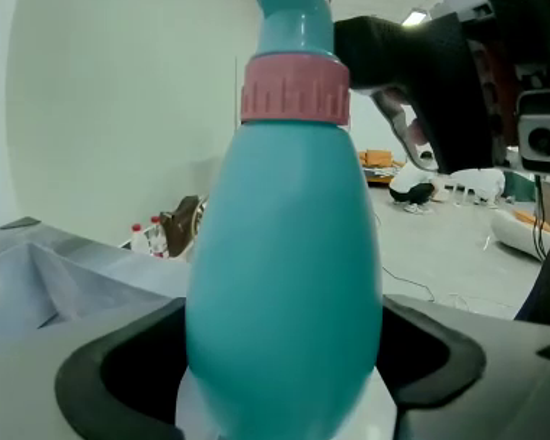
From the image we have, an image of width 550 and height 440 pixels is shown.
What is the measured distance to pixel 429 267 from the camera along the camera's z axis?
1770 millimetres

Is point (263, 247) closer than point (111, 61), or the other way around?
point (263, 247)

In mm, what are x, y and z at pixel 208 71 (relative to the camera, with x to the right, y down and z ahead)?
(-456, -992, 1228)

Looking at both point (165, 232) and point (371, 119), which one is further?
point (371, 119)

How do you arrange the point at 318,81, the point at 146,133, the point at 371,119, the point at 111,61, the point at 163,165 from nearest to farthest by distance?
the point at 318,81, the point at 111,61, the point at 146,133, the point at 163,165, the point at 371,119

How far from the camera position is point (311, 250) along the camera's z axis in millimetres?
69

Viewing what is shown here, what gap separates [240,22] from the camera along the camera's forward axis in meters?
1.514

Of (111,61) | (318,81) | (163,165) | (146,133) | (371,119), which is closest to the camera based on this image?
(318,81)

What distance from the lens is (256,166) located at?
72 mm

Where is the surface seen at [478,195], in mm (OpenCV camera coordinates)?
(4341, -390, 3611)

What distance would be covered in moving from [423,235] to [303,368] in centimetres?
282.5

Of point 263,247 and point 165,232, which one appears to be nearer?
point 263,247

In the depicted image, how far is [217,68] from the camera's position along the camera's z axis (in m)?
1.325

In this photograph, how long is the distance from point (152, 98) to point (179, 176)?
45.3 cm

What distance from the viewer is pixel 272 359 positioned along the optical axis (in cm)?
7.3

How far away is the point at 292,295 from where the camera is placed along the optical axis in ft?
0.228

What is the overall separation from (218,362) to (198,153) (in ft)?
4.607

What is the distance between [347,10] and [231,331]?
4060 mm

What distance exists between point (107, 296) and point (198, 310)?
0.186 metres

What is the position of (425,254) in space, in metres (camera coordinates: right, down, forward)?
(1.509, 0.386, 1.955)

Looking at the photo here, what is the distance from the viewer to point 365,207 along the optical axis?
7.9 cm

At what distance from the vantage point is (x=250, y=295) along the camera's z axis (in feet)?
0.236

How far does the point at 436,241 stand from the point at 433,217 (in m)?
0.844
